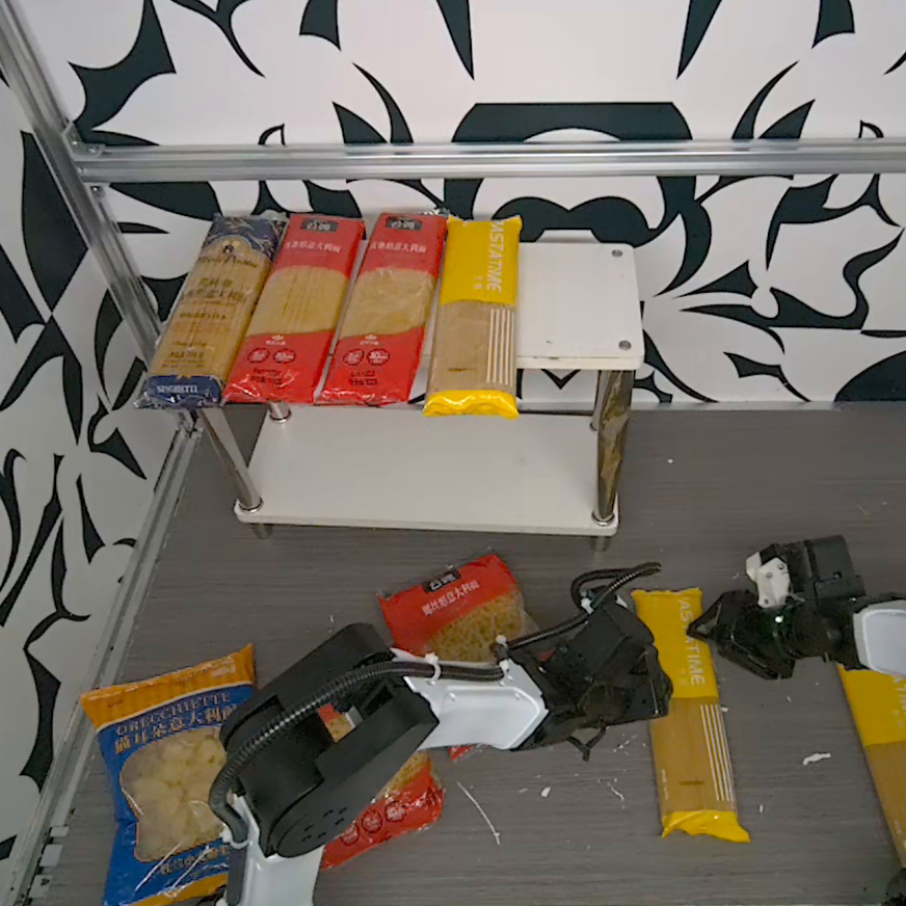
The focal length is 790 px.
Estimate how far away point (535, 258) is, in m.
0.910
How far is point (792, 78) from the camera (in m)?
0.902
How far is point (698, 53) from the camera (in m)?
0.884
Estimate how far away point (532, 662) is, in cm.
71.3
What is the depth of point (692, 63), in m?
0.895
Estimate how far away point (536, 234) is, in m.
1.067
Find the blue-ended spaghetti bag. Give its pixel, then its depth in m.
(206, 321), 0.801 m
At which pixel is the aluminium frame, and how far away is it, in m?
(105, 160), 0.946 m
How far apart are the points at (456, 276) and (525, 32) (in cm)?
28.1
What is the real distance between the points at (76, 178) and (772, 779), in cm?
108.1
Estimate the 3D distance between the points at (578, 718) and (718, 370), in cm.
70.4
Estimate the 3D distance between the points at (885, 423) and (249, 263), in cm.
96.5
